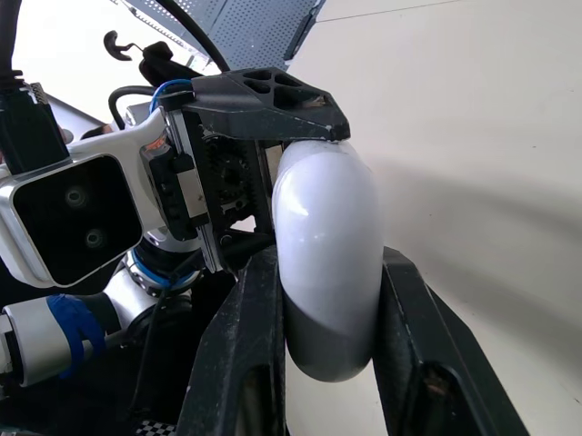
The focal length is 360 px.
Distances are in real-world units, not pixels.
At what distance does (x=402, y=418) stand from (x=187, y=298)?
28.8cm

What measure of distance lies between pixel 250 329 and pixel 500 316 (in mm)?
185

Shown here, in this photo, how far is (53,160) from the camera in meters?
0.132

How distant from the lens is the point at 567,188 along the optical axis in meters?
0.196

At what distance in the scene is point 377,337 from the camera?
0.072m

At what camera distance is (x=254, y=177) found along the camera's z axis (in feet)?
0.482

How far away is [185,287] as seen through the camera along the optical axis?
1.018ft

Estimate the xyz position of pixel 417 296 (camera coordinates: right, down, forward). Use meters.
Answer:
(0.023, 0.014, 0.066)

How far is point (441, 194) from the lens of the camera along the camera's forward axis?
262 millimetres

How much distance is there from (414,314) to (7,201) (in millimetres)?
130

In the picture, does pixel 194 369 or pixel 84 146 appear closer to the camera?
pixel 194 369

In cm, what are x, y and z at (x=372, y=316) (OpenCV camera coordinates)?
(1.5, 1.9, 6.8)

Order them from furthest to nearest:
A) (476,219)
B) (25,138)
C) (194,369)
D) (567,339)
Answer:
(476,219) > (567,339) > (25,138) > (194,369)

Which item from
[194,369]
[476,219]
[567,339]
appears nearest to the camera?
[194,369]

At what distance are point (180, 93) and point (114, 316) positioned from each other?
10.47 inches

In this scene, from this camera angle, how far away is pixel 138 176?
0.485 ft

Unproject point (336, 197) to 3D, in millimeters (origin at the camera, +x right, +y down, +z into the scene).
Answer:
(8, -4, 65)

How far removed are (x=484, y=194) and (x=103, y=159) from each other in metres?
0.224

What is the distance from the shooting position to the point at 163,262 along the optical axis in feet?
0.931

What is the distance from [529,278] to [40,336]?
35.9cm

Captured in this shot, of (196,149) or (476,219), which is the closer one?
(196,149)

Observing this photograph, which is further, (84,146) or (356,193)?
(84,146)

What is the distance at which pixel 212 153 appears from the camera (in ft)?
0.457
